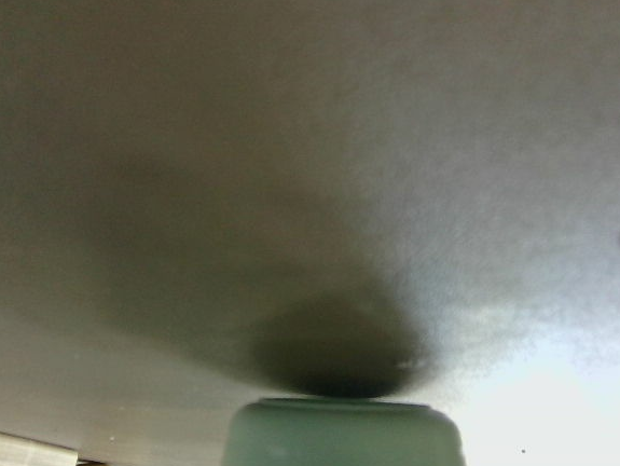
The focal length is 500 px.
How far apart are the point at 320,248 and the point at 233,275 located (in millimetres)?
17

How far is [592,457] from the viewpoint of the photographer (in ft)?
0.721

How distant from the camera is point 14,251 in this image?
0.242 feet

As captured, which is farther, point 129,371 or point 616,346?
point 129,371

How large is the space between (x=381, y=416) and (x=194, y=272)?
0.055 metres

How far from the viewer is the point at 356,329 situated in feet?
0.305

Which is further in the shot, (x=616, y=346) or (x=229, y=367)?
(x=229, y=367)

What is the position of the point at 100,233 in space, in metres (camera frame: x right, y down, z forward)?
(-0.028, 0.000, 0.067)

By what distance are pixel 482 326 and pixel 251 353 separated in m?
0.050

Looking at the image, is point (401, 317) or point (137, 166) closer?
point (137, 166)

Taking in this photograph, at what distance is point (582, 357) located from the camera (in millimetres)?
99

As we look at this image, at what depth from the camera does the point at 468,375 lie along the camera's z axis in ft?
0.382

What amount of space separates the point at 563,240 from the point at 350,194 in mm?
27

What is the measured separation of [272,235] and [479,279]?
31mm

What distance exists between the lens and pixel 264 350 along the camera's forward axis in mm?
109

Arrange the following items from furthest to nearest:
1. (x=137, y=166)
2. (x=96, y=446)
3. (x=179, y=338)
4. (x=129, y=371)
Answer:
(x=96, y=446)
(x=129, y=371)
(x=179, y=338)
(x=137, y=166)

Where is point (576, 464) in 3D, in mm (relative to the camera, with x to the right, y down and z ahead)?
(129, 112, 242)

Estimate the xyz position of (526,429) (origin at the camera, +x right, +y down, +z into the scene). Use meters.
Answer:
(0.074, 0.067, 0.171)

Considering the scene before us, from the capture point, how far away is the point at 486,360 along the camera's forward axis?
0.346 feet

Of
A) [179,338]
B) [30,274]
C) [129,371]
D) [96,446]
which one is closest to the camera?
[30,274]

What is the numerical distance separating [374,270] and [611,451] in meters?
0.191

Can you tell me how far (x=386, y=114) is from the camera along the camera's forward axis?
1.73 inches

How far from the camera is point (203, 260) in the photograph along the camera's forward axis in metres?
0.072
